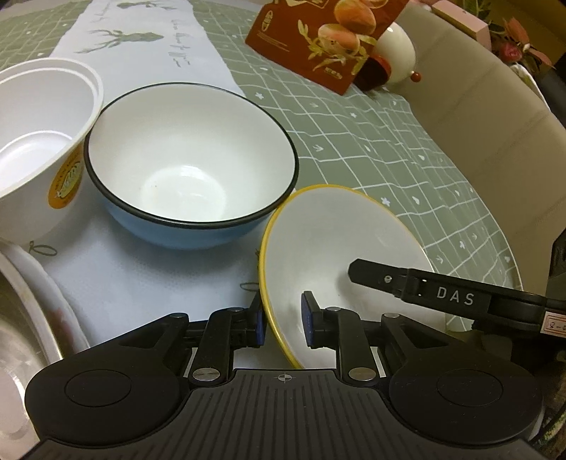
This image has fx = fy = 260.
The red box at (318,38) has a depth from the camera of 16.1 inches.
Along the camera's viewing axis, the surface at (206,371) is 2.4 inches out.
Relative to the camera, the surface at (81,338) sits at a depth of 4.3 inches.
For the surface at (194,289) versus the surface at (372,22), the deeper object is the surface at (372,22).
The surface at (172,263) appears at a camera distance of 6.8 inches.
